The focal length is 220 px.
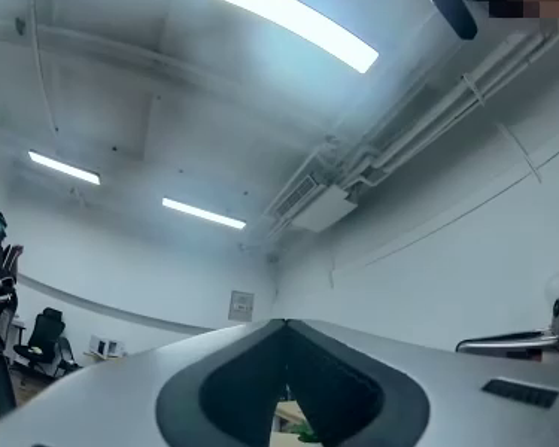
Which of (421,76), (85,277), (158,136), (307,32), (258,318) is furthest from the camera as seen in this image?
(258,318)

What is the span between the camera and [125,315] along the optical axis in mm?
3342

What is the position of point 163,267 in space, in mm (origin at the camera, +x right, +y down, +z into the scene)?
(-2155, 833, 3916)

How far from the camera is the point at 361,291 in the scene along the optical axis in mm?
2664

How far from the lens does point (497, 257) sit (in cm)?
138.1

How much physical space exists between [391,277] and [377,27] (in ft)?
8.458

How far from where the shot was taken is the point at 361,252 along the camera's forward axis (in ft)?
9.340

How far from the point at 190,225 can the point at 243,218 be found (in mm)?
1185

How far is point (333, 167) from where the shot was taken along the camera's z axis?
2671mm

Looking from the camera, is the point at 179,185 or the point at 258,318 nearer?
the point at 179,185

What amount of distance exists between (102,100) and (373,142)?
3498mm

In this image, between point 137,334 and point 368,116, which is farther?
point 137,334

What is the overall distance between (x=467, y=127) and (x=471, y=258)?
140.1cm

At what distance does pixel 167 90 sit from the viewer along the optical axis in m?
2.028

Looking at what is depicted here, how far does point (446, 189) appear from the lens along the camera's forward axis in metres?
1.955

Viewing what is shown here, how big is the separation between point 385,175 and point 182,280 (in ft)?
12.444

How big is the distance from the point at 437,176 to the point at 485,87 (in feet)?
3.474

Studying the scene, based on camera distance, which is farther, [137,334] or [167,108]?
[137,334]

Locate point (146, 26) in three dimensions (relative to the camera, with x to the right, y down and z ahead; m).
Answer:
(-1.347, -1.924, 1.569)

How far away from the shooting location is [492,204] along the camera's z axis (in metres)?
1.492

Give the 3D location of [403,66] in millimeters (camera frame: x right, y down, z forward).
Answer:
(1264, -1609, 1796)

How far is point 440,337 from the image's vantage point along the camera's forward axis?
5.365ft

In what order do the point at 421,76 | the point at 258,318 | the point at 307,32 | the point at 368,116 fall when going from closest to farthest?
the point at 307,32
the point at 421,76
the point at 368,116
the point at 258,318
